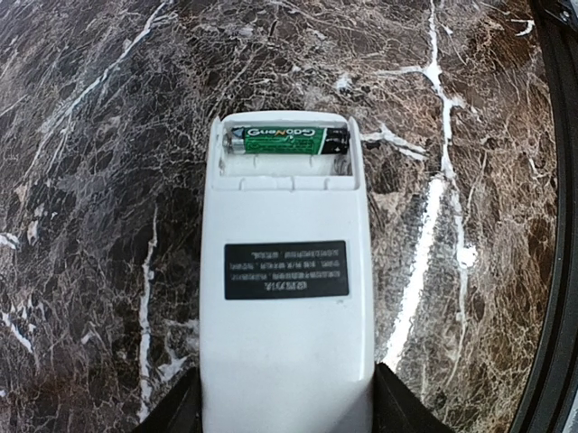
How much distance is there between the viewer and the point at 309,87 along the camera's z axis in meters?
0.177

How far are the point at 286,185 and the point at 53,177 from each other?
0.171m

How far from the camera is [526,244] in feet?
0.488

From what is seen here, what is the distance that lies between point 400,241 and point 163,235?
12.5cm

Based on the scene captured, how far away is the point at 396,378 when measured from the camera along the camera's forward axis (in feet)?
0.260

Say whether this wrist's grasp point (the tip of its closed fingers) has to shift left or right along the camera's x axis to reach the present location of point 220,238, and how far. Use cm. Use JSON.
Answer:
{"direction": "left", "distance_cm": 2.1}

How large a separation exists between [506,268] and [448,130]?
90mm

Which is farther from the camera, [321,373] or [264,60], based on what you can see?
[264,60]

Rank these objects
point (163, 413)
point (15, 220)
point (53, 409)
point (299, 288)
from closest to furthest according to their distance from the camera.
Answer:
point (163, 413) < point (299, 288) < point (53, 409) < point (15, 220)

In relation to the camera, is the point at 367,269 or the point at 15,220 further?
the point at 15,220

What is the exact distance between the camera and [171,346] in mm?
143

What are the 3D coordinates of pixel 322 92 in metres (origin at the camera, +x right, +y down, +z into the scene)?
(0.025, -0.075, 0.176)

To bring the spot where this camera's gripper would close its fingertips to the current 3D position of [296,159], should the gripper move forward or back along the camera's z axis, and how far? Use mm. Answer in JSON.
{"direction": "forward", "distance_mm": 19}

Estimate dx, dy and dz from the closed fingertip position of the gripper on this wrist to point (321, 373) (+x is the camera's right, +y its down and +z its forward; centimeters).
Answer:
(0.9, -0.9, -1.1)

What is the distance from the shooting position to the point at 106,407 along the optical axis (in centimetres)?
13.4

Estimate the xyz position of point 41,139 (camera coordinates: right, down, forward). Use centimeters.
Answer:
(-17.9, -5.8, 17.8)

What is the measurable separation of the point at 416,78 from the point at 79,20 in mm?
301

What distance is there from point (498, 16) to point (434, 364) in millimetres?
298

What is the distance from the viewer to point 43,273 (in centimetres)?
15.4

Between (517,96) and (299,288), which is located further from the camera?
(517,96)

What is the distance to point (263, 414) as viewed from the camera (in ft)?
0.253

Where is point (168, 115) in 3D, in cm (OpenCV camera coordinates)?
(-7.0, -6.3, 17.5)

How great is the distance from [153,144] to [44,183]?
0.289ft

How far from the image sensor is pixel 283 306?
0.088m

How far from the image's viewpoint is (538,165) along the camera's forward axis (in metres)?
0.161

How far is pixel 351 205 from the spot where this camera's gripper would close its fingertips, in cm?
6.2

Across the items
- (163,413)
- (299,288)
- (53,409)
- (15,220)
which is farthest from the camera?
(15,220)
